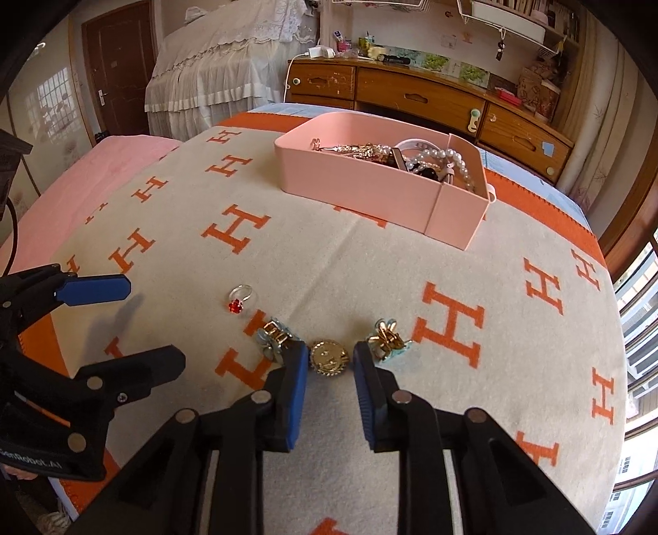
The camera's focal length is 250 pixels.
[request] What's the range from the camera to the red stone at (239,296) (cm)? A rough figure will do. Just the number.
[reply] 15
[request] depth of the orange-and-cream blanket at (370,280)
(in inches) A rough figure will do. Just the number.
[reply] 6
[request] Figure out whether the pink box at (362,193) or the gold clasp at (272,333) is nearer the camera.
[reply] gold clasp
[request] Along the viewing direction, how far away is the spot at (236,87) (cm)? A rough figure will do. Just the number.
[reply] 89
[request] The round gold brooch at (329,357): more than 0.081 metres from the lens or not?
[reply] Yep
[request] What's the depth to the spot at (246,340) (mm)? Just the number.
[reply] 134
